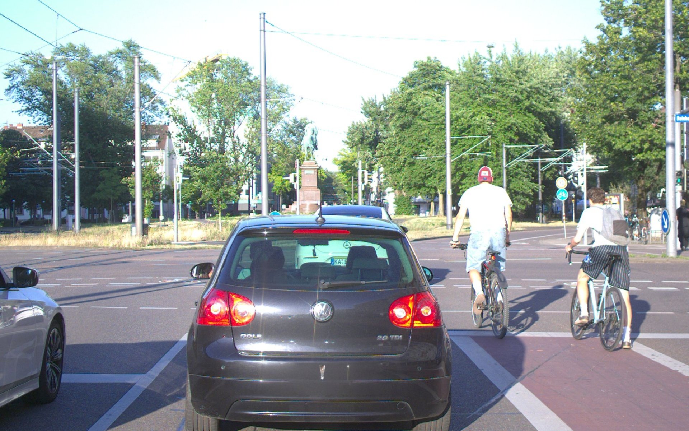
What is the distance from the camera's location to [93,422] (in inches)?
338

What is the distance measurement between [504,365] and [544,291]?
9.59 m

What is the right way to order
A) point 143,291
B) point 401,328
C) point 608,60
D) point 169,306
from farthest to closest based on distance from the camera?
point 608,60
point 143,291
point 169,306
point 401,328

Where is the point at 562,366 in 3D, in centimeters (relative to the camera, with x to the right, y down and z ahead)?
(215, 151, 1199)

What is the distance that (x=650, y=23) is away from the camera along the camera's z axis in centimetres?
6234

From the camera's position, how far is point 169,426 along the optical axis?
329 inches

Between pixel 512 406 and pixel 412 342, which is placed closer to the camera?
pixel 412 342

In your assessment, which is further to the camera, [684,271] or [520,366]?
[684,271]

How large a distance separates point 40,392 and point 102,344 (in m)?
4.26

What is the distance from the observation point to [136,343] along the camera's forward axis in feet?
43.8

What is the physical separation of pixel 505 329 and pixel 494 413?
5.11 meters

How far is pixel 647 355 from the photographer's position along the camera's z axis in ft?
42.8

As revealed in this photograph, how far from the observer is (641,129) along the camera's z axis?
199 feet

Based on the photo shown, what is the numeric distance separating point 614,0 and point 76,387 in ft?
216

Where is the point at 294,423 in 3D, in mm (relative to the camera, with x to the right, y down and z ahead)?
(-280, 1226, 7147)

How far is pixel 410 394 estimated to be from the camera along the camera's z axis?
7.28 meters

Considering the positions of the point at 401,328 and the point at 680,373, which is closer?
the point at 401,328

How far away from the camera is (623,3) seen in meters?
60.6

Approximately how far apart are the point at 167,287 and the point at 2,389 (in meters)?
13.8

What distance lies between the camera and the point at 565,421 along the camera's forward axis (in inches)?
350

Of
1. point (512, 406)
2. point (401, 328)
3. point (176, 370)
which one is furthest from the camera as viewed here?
point (176, 370)

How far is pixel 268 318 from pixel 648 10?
178ft

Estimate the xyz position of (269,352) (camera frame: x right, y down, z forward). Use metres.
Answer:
(-0.43, 0.83, 7.28)
